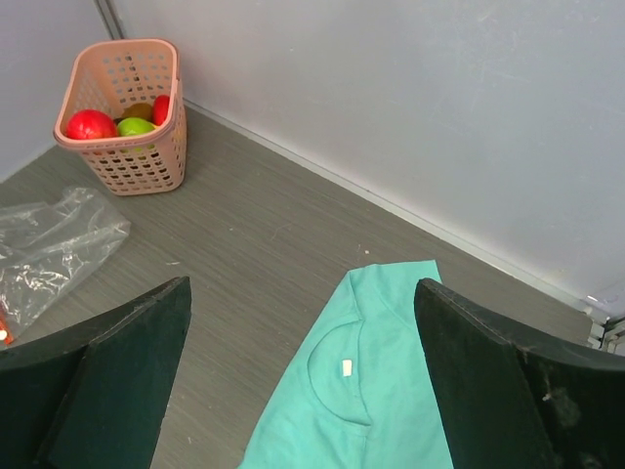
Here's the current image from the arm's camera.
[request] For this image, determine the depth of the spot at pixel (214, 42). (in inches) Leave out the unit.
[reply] 29.6
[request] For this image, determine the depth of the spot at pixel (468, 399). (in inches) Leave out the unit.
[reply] 4.0
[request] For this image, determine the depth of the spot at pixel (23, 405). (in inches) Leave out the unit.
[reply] 2.4
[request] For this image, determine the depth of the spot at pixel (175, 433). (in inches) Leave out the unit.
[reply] 21.9
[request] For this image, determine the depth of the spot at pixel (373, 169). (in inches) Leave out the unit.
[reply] 29.8
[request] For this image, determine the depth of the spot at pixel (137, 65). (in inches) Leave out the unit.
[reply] 31.5
